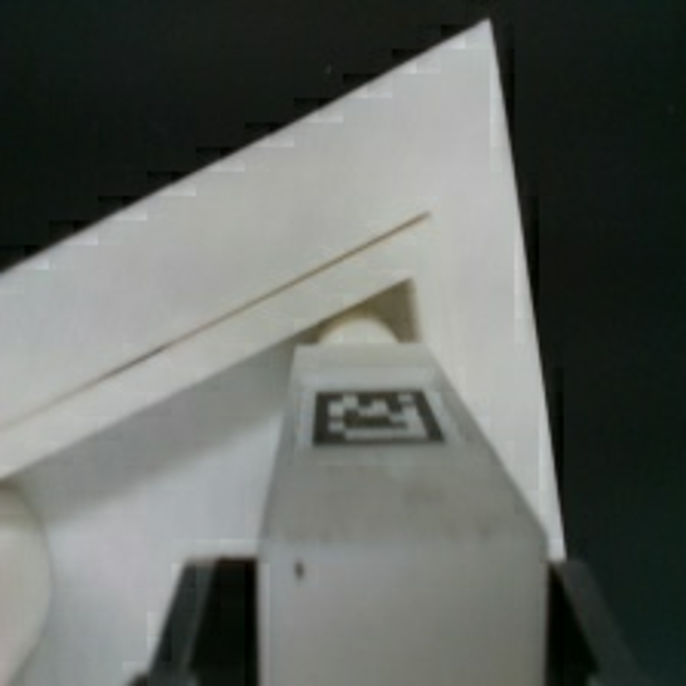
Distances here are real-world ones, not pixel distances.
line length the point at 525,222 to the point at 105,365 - 0.117 metres.
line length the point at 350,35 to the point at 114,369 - 0.081 metres.
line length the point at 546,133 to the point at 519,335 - 0.045 metres.
